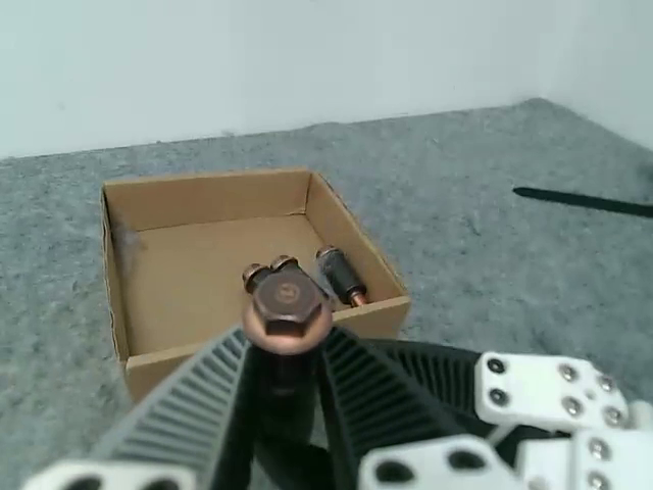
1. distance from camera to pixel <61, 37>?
42.8cm
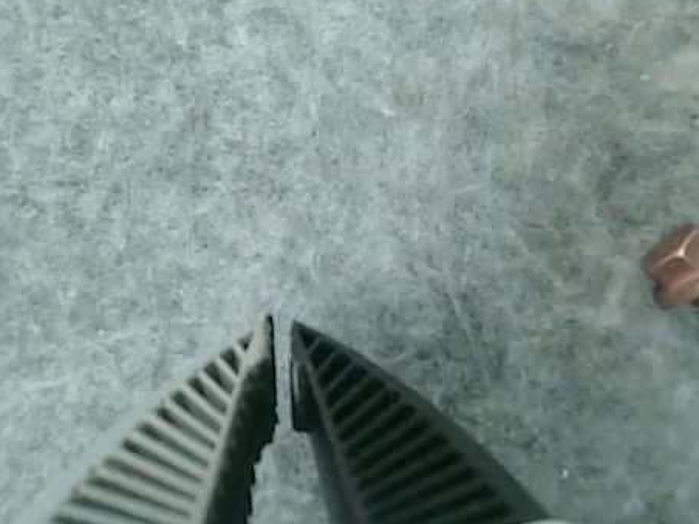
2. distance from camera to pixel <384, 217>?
16.2cm
